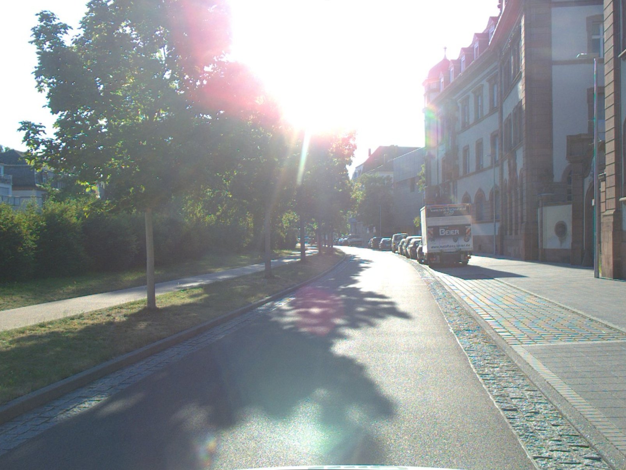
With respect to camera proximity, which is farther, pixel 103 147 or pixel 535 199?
pixel 535 199

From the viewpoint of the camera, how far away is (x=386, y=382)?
670 cm

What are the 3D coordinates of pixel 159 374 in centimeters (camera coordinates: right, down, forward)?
(-179, 155, 741)

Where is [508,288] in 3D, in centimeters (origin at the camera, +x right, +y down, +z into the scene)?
(574, 148, 1851)

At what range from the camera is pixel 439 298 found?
16.1m

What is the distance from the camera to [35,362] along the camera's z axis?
7.75 meters

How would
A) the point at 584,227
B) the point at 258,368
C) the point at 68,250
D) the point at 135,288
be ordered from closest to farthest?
the point at 258,368 < the point at 135,288 < the point at 68,250 < the point at 584,227

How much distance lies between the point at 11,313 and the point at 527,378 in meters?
9.99

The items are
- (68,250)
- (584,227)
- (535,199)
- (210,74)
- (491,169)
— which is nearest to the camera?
(210,74)

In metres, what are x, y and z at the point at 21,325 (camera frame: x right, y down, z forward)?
(-4.95, 1.47, 10.84)

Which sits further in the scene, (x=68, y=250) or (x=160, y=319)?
(x=68, y=250)

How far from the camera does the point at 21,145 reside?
1126 centimetres

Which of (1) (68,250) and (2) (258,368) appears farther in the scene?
(1) (68,250)

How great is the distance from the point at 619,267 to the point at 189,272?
16.7 m

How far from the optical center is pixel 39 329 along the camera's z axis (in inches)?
404

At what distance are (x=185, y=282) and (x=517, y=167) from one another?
2591 centimetres

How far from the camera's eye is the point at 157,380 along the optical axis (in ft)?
23.3

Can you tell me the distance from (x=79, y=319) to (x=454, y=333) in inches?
266

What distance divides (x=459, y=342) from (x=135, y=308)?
719 cm

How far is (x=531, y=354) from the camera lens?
811cm

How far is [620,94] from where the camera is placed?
20116mm

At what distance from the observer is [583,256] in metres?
30.1

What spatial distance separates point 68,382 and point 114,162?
5.07m
